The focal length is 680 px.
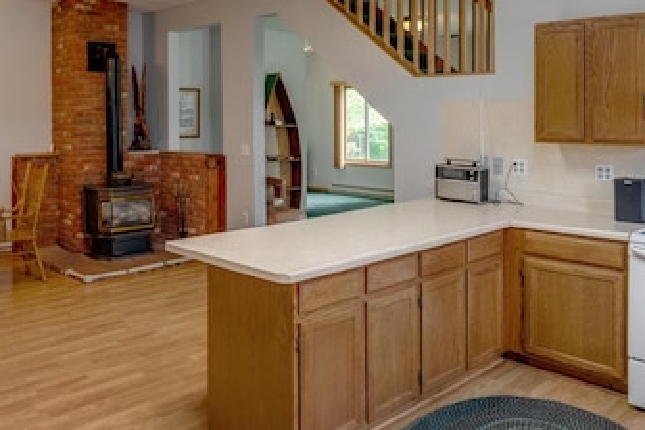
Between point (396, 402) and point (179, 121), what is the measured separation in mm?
5579

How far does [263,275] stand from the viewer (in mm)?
2612

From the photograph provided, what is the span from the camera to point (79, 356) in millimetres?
4090

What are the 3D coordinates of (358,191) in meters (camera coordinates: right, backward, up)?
(0.62, -11.95, 0.43)

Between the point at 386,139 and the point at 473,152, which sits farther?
the point at 386,139

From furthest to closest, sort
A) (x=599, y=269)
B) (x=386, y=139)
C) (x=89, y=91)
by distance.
1. (x=386, y=139)
2. (x=89, y=91)
3. (x=599, y=269)

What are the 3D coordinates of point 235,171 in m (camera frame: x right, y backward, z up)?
(-0.87, -6.70, 0.43)

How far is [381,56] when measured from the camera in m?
5.16

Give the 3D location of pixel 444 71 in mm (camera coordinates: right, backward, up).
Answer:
(859, -4778, 1015)

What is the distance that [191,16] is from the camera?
6.90 meters

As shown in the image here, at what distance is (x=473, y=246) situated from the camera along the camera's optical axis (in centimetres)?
364

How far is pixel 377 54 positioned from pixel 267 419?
10.6 ft

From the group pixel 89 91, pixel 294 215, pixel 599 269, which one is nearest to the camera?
pixel 599 269

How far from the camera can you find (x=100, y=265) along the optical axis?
6250mm

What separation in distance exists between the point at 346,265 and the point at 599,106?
73.9 inches

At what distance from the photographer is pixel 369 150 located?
1198 centimetres

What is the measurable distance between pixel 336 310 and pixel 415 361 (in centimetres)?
68

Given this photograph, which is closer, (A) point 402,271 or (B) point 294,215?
(A) point 402,271

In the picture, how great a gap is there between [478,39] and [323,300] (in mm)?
2605

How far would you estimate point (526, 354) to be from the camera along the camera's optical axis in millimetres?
3927

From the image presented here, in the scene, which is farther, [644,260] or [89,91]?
[89,91]

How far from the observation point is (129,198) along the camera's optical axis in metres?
6.58

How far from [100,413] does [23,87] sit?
4563mm
